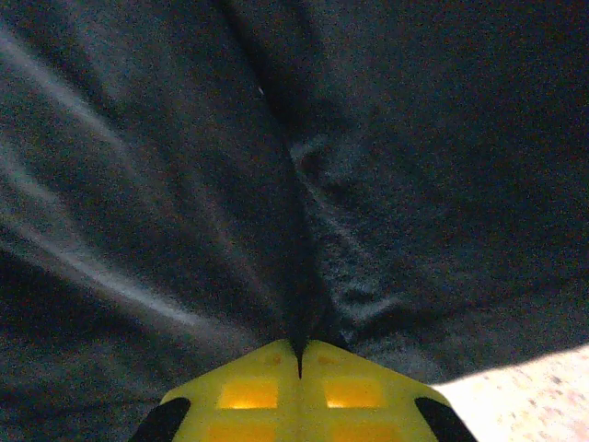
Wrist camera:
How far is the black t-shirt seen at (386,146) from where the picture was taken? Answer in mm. 113mm
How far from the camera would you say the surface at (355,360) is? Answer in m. 0.077m
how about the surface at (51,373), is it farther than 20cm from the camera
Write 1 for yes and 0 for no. 0
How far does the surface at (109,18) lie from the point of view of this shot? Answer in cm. 10.7cm
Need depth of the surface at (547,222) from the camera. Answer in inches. 4.3in
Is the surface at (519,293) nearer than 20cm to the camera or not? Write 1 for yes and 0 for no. 1
